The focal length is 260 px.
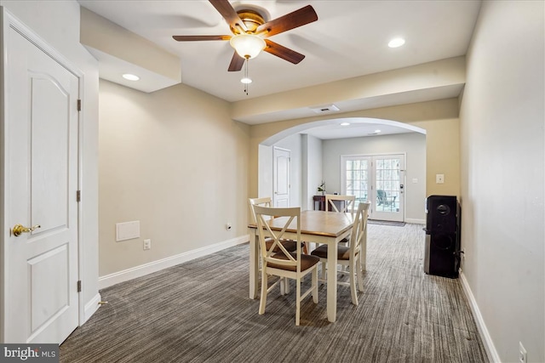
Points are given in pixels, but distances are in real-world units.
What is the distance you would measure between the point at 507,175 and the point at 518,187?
19 centimetres

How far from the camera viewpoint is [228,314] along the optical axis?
2.38 m

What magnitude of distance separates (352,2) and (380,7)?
0.84 feet

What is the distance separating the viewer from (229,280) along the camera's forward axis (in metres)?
3.19

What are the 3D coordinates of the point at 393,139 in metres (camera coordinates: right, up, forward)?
(3.53, 1.21, 7.62)

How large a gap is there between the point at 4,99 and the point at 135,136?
6.10 ft

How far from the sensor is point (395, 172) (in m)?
7.65

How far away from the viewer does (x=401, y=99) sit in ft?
11.8

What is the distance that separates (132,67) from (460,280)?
170 inches

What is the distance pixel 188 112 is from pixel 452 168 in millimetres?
3793

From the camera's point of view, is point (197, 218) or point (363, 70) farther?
point (197, 218)

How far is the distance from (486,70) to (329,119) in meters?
2.55

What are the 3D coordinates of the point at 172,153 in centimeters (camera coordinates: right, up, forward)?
(-143, 40, 374)

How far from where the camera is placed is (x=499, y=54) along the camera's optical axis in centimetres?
164

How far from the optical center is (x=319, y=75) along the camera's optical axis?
3.60 m

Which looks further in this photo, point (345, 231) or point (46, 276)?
point (345, 231)

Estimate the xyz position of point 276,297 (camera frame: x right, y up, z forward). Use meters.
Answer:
(0.04, -1.20, 2.69)

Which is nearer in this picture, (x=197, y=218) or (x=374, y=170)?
(x=197, y=218)

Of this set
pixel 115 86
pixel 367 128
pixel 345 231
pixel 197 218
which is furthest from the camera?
pixel 367 128

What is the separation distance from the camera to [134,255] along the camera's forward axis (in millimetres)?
3268

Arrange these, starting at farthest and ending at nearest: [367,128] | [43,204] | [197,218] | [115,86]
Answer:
[367,128]
[197,218]
[115,86]
[43,204]

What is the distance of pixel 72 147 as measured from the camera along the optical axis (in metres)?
2.07

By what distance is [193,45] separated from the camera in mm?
2824
